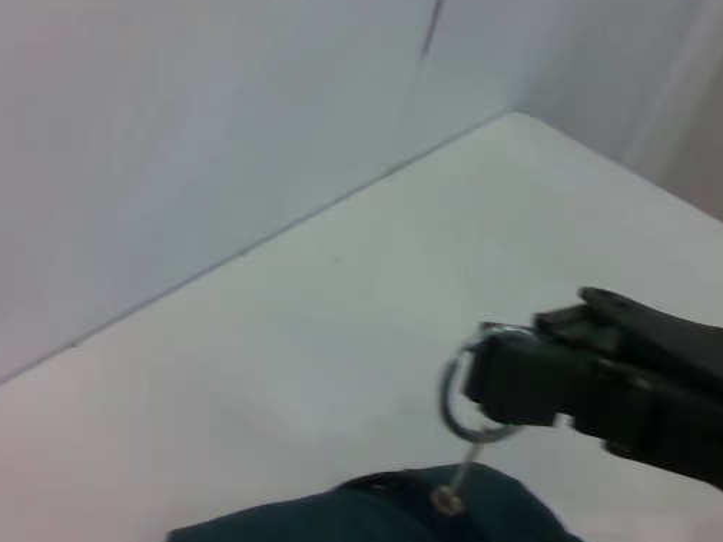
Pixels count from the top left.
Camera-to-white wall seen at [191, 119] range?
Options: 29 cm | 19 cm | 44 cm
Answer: 44 cm
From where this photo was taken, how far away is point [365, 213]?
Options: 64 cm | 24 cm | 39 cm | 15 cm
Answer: 64 cm
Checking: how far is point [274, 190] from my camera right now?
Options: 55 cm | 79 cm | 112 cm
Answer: 55 cm
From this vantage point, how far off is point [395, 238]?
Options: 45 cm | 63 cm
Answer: 63 cm
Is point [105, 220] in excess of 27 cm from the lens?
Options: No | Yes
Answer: Yes
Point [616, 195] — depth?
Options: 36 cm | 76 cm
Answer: 76 cm
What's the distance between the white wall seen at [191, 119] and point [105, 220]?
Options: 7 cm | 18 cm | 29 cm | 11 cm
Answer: 7 cm
